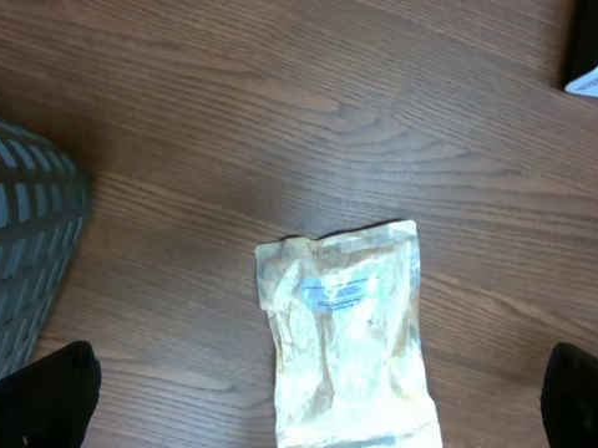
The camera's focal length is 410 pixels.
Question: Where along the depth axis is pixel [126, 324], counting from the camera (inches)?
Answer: 14.9 inches.

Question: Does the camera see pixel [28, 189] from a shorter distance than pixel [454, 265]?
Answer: Yes.

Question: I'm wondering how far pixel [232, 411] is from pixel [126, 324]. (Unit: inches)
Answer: 5.2 inches.

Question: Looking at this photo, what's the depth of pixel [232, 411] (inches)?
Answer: 15.6 inches.

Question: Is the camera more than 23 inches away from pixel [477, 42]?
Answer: No.

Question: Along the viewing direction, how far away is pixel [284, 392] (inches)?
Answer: 14.9 inches.

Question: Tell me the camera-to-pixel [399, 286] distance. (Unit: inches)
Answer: 14.5 inches.

